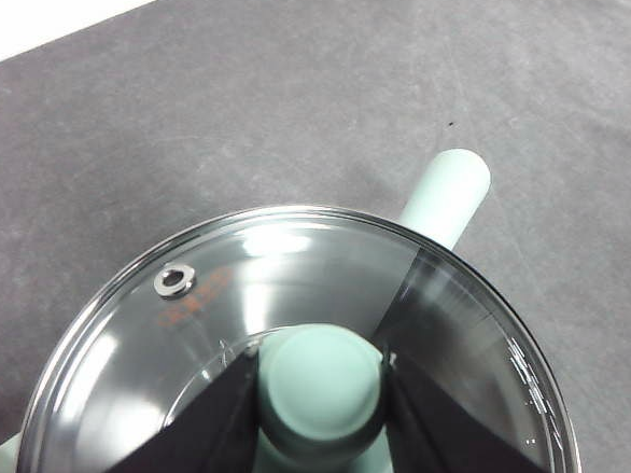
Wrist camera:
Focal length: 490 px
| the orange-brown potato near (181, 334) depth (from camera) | no orange-brown potato visible |
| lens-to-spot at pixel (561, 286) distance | 34cm |
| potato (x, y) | no potato in view |
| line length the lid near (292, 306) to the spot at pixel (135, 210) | 21cm |
